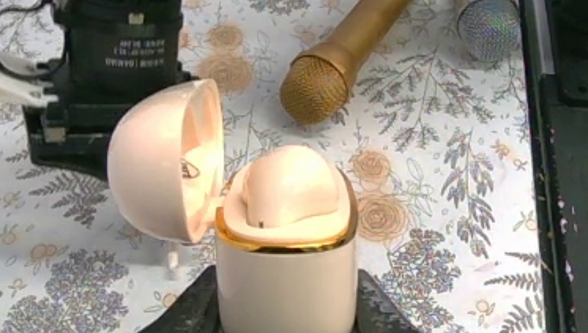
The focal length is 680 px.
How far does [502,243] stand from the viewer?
0.445 metres

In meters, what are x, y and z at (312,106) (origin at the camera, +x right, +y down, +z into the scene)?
(0.013, -0.041, 0.478)

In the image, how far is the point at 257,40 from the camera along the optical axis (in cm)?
56.1

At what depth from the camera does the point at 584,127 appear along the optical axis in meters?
0.501

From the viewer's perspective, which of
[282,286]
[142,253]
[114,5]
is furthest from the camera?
[142,253]

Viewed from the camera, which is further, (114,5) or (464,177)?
(464,177)

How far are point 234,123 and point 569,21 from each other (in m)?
0.284

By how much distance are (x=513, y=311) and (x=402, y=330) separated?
339 mm

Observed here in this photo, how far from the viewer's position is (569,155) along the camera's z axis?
0.485 metres

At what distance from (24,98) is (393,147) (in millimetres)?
259

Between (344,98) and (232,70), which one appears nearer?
(344,98)

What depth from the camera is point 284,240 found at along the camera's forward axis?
97 millimetres

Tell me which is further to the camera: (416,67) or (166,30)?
(416,67)

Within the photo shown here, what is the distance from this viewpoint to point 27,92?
13.25 inches

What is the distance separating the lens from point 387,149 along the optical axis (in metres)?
0.492

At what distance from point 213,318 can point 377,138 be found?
396mm

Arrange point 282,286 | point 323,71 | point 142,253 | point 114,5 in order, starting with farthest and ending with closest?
1. point 323,71
2. point 142,253
3. point 114,5
4. point 282,286

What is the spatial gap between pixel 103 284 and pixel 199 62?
202 mm

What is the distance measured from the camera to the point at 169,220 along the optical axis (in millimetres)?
98

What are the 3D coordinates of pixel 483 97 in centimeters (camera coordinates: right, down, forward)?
(14.5, -5.3, 52.2)

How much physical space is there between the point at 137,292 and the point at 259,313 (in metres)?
0.341

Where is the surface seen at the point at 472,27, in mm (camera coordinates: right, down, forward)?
(138, -107, 528)

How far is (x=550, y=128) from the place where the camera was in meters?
0.500
